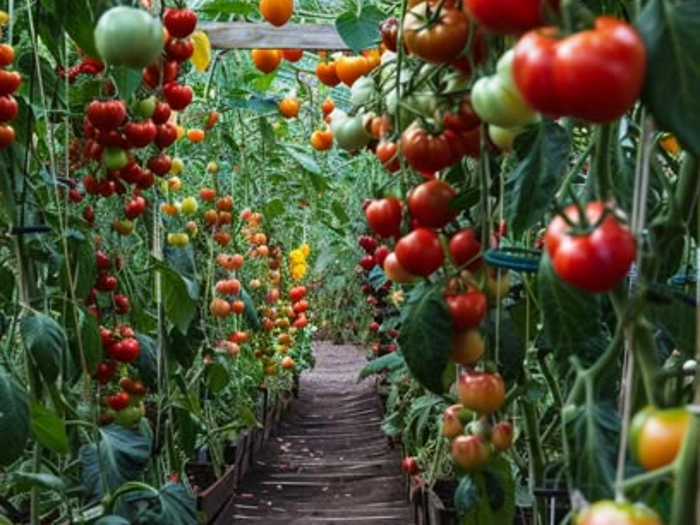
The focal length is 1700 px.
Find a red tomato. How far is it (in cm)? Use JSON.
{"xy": [582, 71], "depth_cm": 111.5}
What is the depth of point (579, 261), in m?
1.182
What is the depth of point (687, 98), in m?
1.169
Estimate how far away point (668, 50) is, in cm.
117.2
